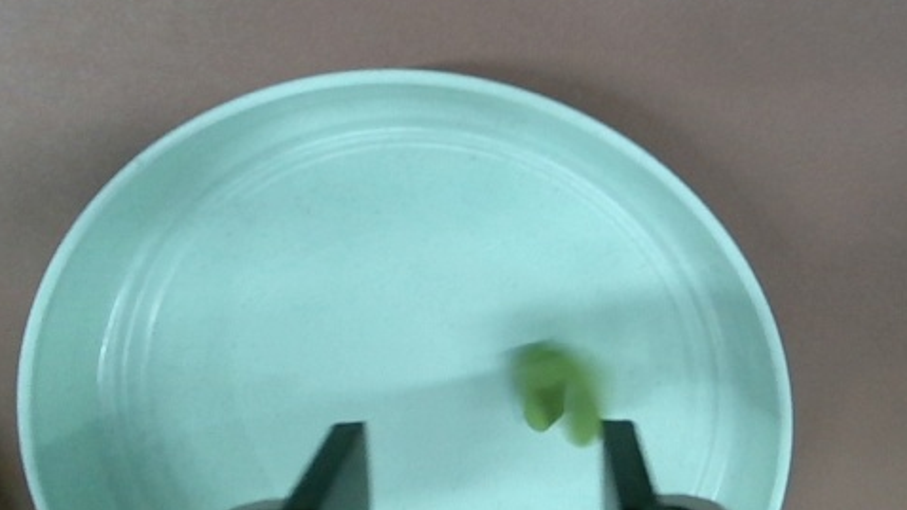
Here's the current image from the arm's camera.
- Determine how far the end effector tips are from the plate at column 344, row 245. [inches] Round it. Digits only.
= 3
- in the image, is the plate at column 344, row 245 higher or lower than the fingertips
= higher
